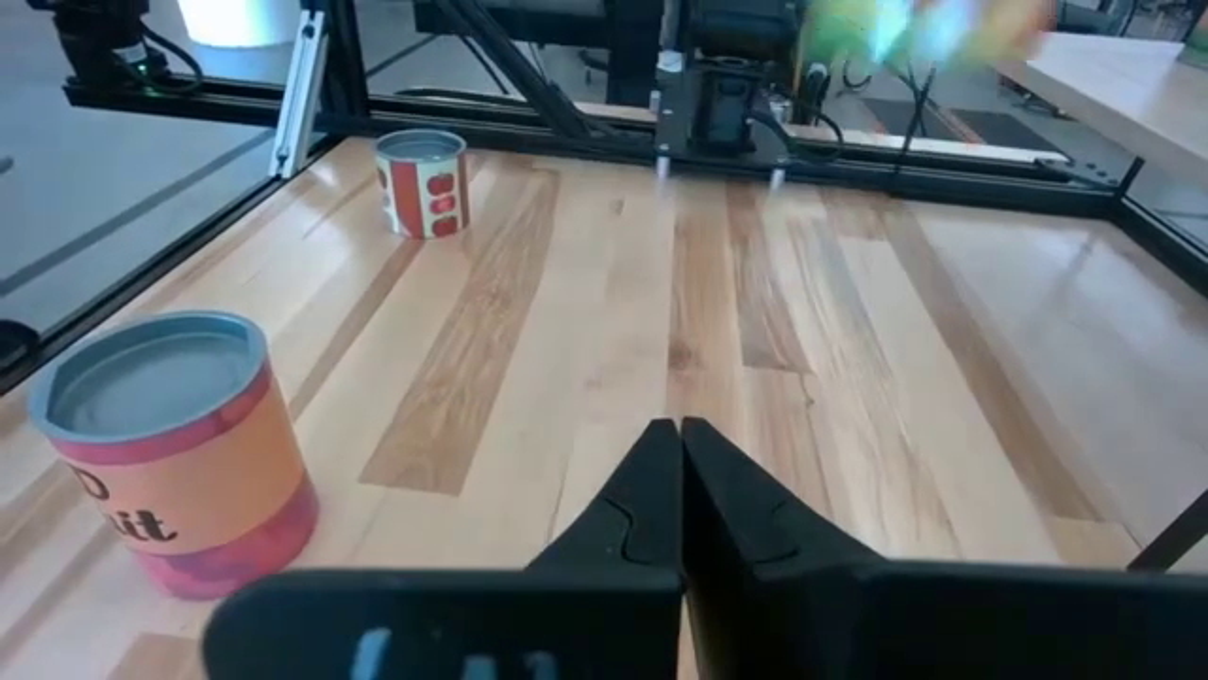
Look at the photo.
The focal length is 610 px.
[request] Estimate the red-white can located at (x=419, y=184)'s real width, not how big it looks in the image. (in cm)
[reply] 5.7
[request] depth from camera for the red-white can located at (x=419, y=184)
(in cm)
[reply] 42.0
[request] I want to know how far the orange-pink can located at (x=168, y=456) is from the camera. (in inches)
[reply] 7.1
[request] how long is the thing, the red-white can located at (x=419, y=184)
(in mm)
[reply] 85
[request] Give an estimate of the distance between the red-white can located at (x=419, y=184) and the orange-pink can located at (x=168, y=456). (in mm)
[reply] 280
